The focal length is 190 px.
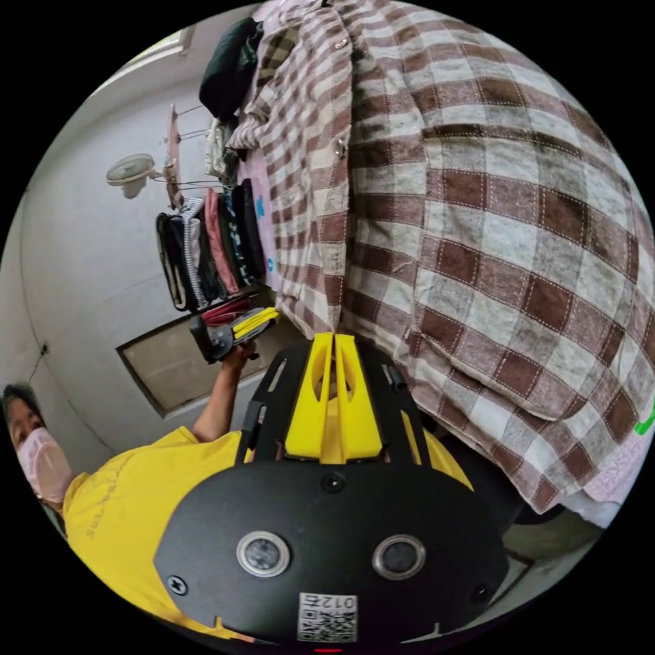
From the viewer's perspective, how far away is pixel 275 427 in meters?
0.064

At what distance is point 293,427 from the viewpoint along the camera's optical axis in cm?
6.4

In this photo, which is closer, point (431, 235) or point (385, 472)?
point (385, 472)

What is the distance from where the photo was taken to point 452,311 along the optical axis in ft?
0.433

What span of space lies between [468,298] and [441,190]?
0.087m

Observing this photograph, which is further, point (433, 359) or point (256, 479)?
point (433, 359)

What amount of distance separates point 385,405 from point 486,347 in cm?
10.8

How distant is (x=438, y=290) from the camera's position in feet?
0.451

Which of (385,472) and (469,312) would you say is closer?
(385,472)

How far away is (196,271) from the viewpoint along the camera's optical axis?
0.521 m

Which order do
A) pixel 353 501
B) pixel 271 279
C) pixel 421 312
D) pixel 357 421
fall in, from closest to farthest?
1. pixel 353 501
2. pixel 357 421
3. pixel 421 312
4. pixel 271 279

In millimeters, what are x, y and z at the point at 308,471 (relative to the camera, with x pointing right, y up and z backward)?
(-5, -39, -46)

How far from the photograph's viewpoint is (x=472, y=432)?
0.456 feet

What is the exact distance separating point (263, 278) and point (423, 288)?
2.060 ft

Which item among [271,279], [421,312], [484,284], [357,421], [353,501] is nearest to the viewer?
[353,501]

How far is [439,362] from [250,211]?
66.6cm

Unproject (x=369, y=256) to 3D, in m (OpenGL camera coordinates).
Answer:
(0.047, 0.084, -0.198)

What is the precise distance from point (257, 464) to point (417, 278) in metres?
0.167

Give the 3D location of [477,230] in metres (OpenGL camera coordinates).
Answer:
(0.105, 0.072, -0.097)

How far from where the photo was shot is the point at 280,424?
0.065 meters

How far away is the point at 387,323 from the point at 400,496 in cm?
17.5

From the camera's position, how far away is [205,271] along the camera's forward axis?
0.542 meters

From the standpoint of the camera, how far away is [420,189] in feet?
0.391
